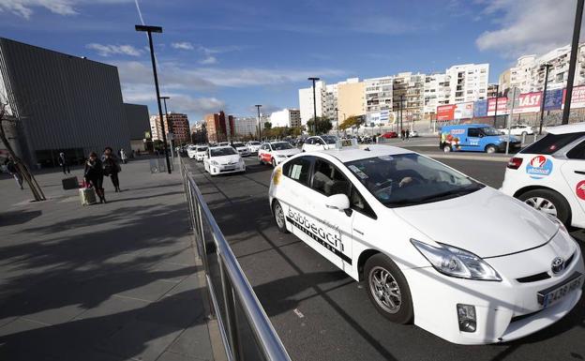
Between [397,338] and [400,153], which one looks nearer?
[397,338]

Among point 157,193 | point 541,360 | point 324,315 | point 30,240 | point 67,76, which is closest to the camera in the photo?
point 541,360

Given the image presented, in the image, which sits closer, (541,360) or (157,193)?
(541,360)

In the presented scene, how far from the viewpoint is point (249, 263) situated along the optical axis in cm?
425

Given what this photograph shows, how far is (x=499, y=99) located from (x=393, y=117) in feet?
107

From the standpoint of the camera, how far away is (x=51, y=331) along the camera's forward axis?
107 inches

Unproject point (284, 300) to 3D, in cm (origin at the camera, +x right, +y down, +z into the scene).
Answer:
(-9, 138, 323)

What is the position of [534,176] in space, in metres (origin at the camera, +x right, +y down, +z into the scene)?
(3.80, -0.06, 4.39)

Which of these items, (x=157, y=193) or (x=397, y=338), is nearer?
(x=397, y=338)

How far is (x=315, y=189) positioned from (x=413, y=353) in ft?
7.11

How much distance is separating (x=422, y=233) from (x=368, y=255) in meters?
0.68

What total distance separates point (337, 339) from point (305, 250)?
1.92 metres

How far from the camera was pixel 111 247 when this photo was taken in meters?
4.95

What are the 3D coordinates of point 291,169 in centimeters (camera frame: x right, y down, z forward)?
(-2, -19, 485)

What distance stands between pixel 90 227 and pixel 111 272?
2.97 metres

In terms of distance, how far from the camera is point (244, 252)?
4652 millimetres

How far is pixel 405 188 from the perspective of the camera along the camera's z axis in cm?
316

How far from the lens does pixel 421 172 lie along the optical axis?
140 inches

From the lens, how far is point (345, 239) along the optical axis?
313cm

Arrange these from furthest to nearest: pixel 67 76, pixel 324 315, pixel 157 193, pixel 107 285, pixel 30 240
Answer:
pixel 67 76 > pixel 157 193 > pixel 30 240 > pixel 107 285 > pixel 324 315

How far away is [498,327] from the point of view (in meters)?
2.07

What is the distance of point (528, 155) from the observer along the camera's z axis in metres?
4.52

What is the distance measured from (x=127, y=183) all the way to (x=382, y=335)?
46.9ft
